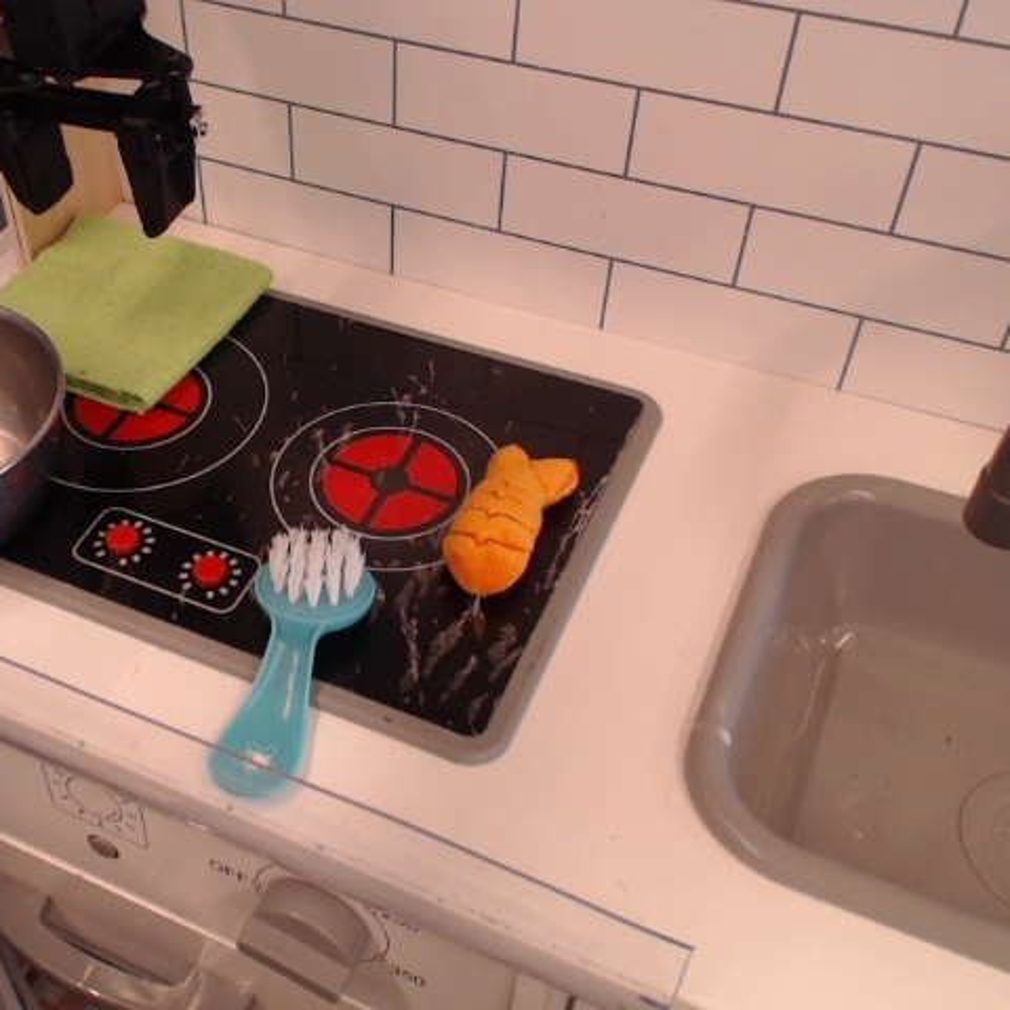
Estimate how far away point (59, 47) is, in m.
0.435
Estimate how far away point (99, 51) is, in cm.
44.6
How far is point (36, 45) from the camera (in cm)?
43.9
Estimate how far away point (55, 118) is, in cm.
47.0
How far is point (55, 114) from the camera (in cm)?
46.8
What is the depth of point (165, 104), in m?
0.445
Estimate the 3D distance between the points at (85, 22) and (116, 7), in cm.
1.9
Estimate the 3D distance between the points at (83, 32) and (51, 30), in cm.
1.1
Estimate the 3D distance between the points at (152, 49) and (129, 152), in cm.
3.6
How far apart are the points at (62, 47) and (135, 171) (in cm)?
4.8
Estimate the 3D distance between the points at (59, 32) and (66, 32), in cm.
0.2
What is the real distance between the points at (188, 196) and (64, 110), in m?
0.055
